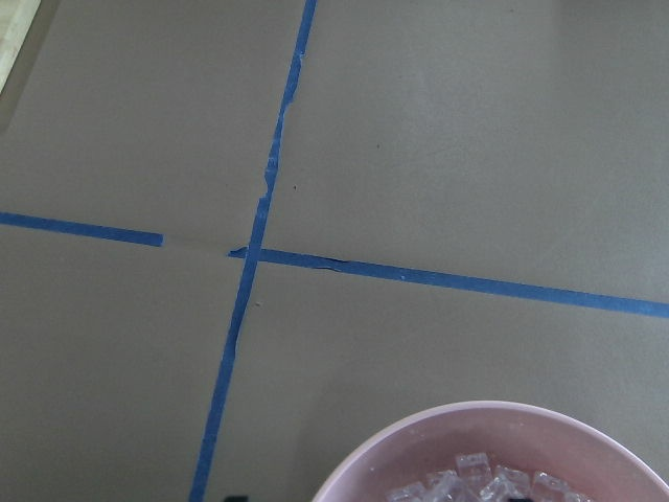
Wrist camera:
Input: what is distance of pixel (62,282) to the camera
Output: Roughly 369 millimeters.
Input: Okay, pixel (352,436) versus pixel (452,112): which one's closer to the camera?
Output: It's pixel (352,436).
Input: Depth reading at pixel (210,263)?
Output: Somewhere near 365 millimeters.
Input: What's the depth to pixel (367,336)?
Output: 342 millimeters or so.
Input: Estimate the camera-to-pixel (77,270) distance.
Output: Approximately 371 millimeters.
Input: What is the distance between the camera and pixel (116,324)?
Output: Estimated at 357 millimeters.
